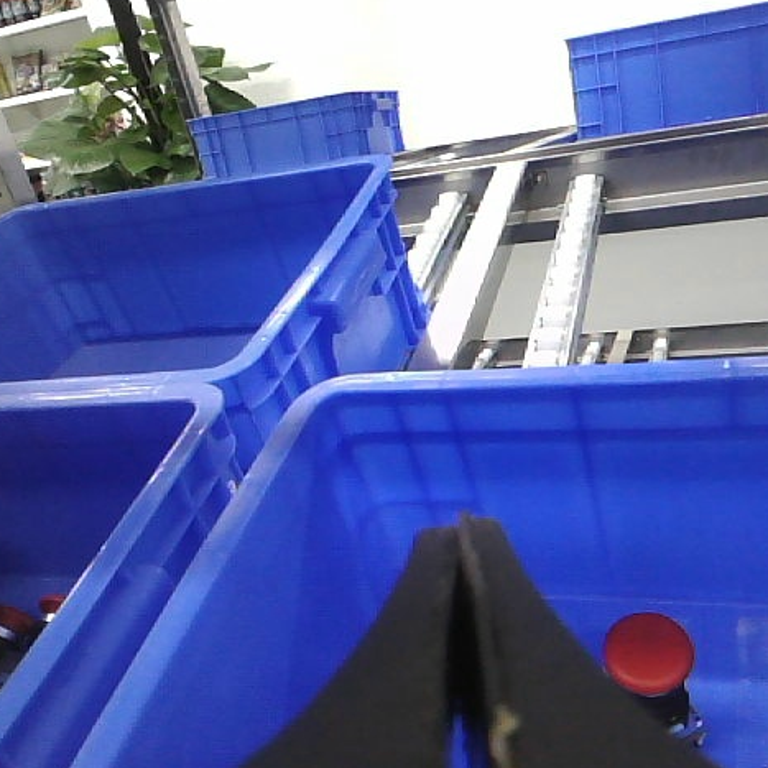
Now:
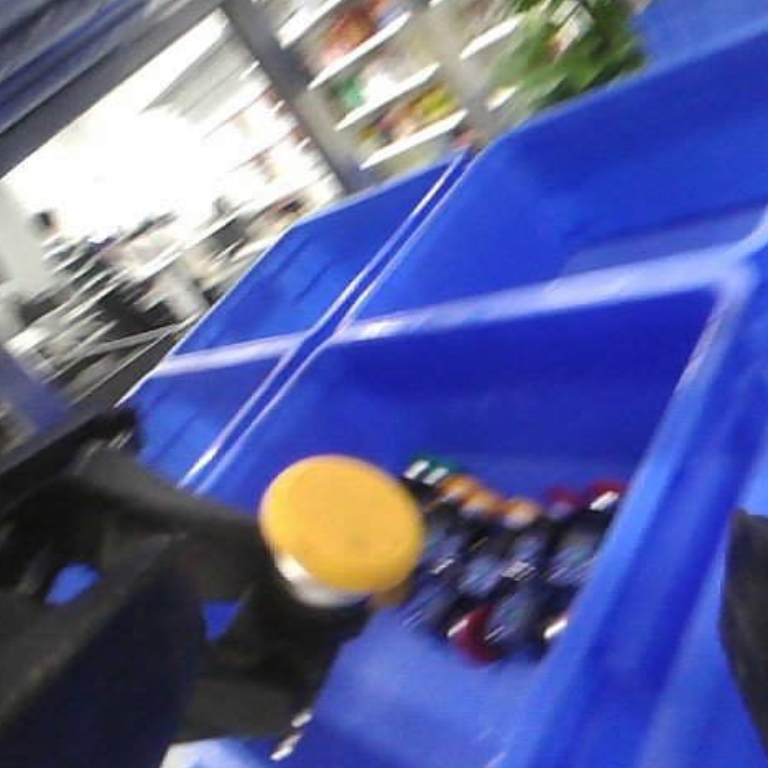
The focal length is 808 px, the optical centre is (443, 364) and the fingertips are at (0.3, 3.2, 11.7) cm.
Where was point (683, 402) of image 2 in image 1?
[136, 513]
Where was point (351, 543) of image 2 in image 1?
out of view
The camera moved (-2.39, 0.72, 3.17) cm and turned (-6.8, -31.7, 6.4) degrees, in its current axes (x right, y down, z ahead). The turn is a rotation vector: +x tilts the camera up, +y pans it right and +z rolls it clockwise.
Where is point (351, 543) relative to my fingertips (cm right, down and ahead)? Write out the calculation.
Match in image 1: out of view, so can't triangulate
Depth by eye ≈ 18.6 cm
Right of the camera = (x − centre x) × depth / focal length = (351 − 443) × 18.6 / 808 = -2.1 cm
Down from the camera = (y − centre y) × depth / focal length = (543 − 364) × 18.6 / 808 = 4.1 cm
From the fingertips = (right, down, depth) − fingertips = (-2.1, 4.1, 18.6) − (0.3, 3.2, 11.7) = (-2.4, 0.9, 6.9) cm
Would the fingertips close on that exact spot? no
